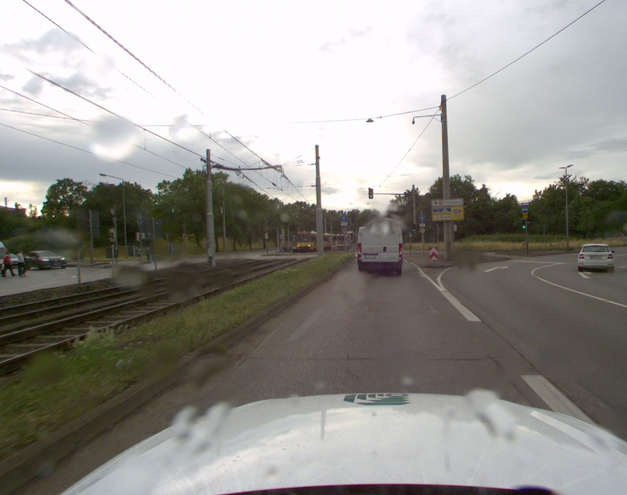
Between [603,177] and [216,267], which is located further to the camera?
[603,177]

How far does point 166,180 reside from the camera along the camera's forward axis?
264ft

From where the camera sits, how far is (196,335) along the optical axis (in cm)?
585

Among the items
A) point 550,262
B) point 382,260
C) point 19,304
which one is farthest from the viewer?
point 550,262

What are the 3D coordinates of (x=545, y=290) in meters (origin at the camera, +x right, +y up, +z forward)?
(6.89, -1.27, 10.94)

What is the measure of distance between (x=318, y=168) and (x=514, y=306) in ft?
77.4

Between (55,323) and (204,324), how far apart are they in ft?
14.0

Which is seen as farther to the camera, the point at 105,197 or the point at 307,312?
the point at 105,197

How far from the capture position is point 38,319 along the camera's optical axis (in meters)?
9.63

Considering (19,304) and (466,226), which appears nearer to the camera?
(19,304)

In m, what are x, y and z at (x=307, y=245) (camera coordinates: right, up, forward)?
(-0.58, 0.41, 68.02)

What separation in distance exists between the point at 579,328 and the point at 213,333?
19.5 ft

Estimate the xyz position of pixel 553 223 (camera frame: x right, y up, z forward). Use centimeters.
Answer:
(3710, 363, 5666)

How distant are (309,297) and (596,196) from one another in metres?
64.6

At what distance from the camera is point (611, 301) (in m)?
8.67

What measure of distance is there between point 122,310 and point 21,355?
488 cm

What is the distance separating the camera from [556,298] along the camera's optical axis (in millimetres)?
9500

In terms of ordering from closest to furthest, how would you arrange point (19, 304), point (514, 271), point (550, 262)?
point (19, 304)
point (514, 271)
point (550, 262)

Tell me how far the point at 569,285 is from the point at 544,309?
5.51 meters

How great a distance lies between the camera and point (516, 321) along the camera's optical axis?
269 inches

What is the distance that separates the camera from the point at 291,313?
28.2ft

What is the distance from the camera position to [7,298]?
1322 centimetres

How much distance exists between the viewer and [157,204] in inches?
3036
